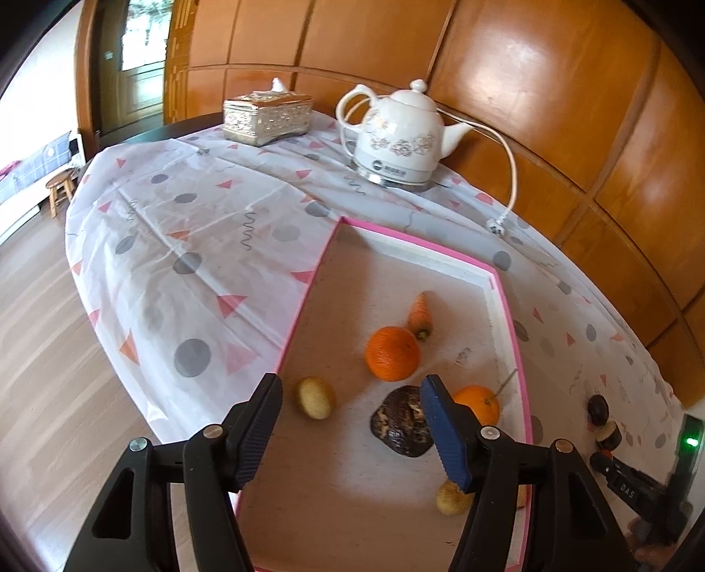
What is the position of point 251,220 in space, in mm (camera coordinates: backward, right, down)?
(-288, -114, -100)

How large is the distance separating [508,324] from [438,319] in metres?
0.072

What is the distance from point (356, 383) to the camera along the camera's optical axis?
18.8 centimetres

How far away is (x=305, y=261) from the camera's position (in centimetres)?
26.2

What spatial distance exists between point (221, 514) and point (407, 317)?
0.709 ft

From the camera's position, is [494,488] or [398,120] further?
[398,120]

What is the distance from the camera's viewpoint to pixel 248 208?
0.988ft

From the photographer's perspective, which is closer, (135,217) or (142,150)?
(135,217)

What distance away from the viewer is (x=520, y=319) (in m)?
0.284

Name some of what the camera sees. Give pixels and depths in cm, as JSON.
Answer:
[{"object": "dark wrinkled fruit", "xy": [401, 420], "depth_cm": 15.3}, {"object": "white kettle", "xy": [399, 137], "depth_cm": 35.6}, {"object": "carrot", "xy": [420, 315], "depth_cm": 22.0}, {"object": "pink-rimmed tray", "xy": [507, 327], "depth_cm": 23.1}]

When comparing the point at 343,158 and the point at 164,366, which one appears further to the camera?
the point at 343,158

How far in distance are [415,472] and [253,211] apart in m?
0.314

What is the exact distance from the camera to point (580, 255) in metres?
0.399

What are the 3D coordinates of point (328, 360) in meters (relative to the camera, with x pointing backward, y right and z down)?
(-0.196, -0.016, 0.040)

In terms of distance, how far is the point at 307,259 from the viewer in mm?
265

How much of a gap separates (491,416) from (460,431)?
0.109 meters

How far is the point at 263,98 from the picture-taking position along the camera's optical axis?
1.303 ft

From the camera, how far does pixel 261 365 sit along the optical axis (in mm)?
182
